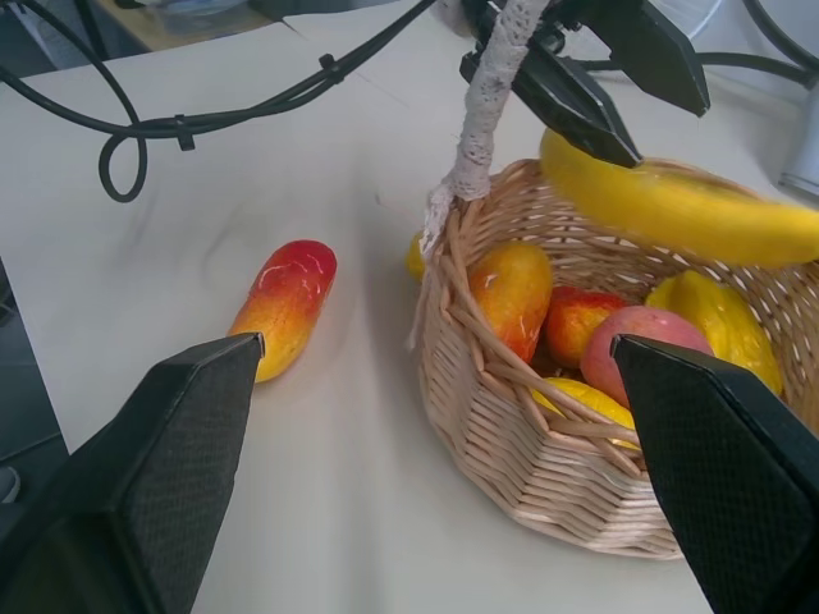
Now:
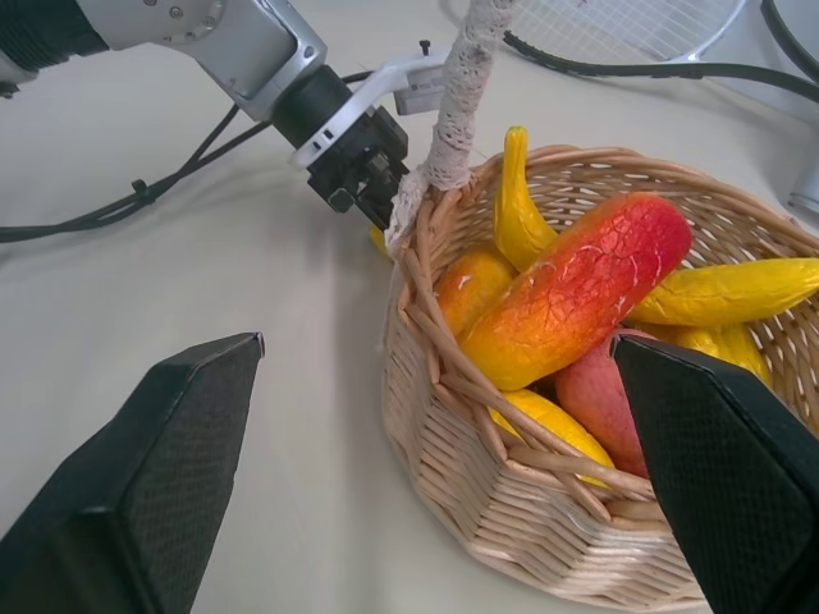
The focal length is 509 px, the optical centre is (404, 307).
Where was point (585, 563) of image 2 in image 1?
[619, 516]
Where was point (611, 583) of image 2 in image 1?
[641, 534]
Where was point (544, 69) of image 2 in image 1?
hidden
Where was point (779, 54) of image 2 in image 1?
[762, 39]
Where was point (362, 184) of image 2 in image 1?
moved
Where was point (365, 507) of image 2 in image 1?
[418, 486]
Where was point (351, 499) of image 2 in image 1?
[405, 480]
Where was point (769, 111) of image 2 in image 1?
[756, 94]
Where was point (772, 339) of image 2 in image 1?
[769, 313]
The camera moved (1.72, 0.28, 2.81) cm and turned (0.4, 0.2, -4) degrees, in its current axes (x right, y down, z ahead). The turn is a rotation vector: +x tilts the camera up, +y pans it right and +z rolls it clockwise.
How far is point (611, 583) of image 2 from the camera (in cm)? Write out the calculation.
Same point in image 1: (641, 534)
Lens distortion: small
With the camera's turn undone = (641, 534) rotated by (-0.4, -0.2, 4) degrees = (623, 554)
Parallax in y = 554 − 583 = -29 px
Pixels from centre = 554 − 307 = 247 px
Depth = (focal length × move down − pixels from centre × move ahead) / parallax = (509 × 0.28 − 247 × 2.81) / (-29) = (142.52 − 694.07) / (-29) = -551.55 / (-29) = 19.0 cm
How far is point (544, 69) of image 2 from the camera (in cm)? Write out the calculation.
Same point in image 1: hidden, so can't triangulate
Estimated depth ≈ 57.1 cm
